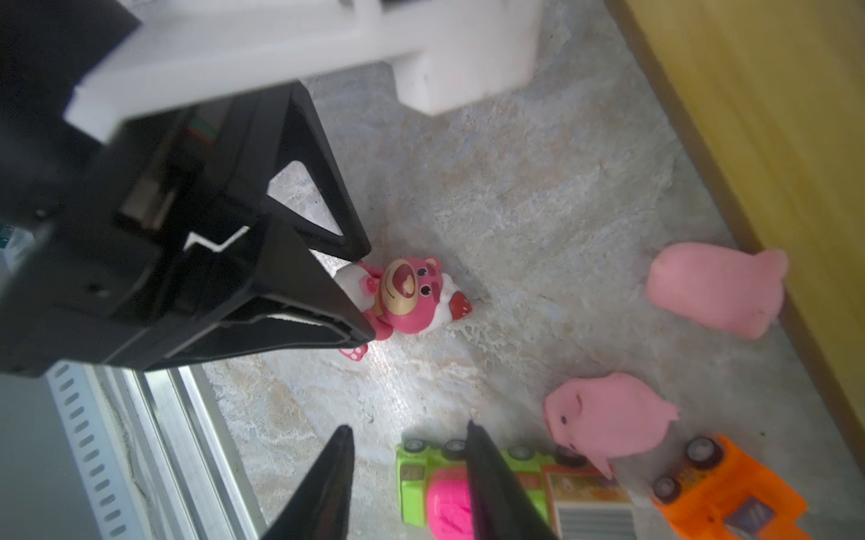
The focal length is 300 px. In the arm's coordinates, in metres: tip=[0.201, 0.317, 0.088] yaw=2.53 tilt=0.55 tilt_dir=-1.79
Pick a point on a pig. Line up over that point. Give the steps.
Pig: pixel (608, 419)
Where the gripper would land: (438, 371)
Offset right in the picture ≈ 0.075 m
Offset up in the picture ≈ -0.007 m
Picture right, in the arm's axes = (cos(yaw), sin(yaw)) = (cos(2.53), sin(2.53)) = (-0.819, 0.574)
Picture up, in the arm's axes = (-sin(yaw), cos(yaw)) = (-0.574, -0.819)
Move = offset right × picture right + offset up × picture up = 0.075 × (-0.819, 0.574) + (-0.007) × (-0.574, -0.819) = (-0.057, 0.049) m
New position = tip + move = (0.201, 0.317) + (-0.057, 0.049) = (0.144, 0.366) m
Length of the move = √((-0.057)² + 0.049²) = 0.075 m
Lined up to begin with (within 0.02 m)? 0.075 ≥ 0.02, so no
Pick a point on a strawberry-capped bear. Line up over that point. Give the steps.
Strawberry-capped bear: pixel (407, 297)
Where the gripper would land: (438, 371)
Offset right in the picture ≈ -0.010 m
Offset up in the picture ≈ 0.040 m
Picture right, in the arm's axes = (cos(yaw), sin(yaw)) = (cos(2.53), sin(2.53)) = (-0.819, 0.574)
Picture up, in the arm's axes = (-sin(yaw), cos(yaw)) = (-0.574, -0.819)
Move = offset right × picture right + offset up × picture up = -0.010 × (-0.819, 0.574) + 0.040 × (-0.574, -0.819) = (-0.015, -0.038) m
New position = tip + move = (0.201, 0.317) + (-0.015, -0.038) = (0.186, 0.279) m
Length of the move = √((-0.015)² + (-0.038)²) = 0.041 m
Lined up to begin with (within 0.02 m)? 0.041 ≥ 0.02, so no
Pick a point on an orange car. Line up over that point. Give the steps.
Orange car: pixel (722, 497)
Where the gripper would land: (438, 371)
Offset right in the picture ≈ 0.117 m
Offset up in the picture ≈ -0.034 m
Picture right, in the arm's axes = (cos(yaw), sin(yaw)) = (cos(2.53), sin(2.53)) = (-0.819, 0.574)
Picture up, in the arm's axes = (-sin(yaw), cos(yaw)) = (-0.574, -0.819)
Move = offset right × picture right + offset up × picture up = 0.117 × (-0.819, 0.574) + (-0.034) × (-0.574, -0.819) = (-0.076, 0.095) m
New position = tip + move = (0.201, 0.317) + (-0.076, 0.095) = (0.125, 0.412) m
Length of the move = √((-0.076)² + 0.095²) = 0.122 m
Lined up to begin with (within 0.02 m)? 0.122 ≥ 0.02, so no
